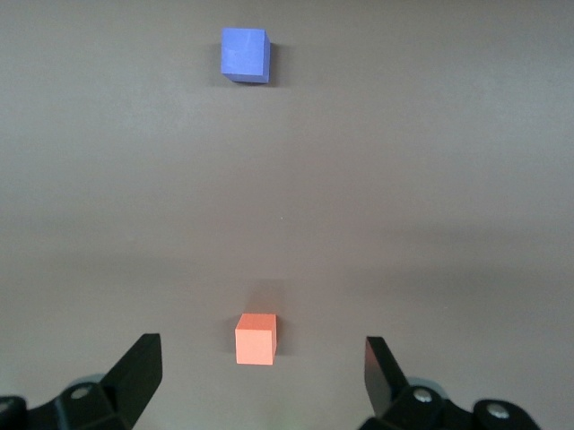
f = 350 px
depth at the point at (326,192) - 57.0 centimetres
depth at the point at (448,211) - 56.3 centimetres
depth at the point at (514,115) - 52.7 centimetres
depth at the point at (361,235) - 58.0 centimetres
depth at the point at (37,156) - 59.1 centimetres
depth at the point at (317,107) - 54.5 centimetres
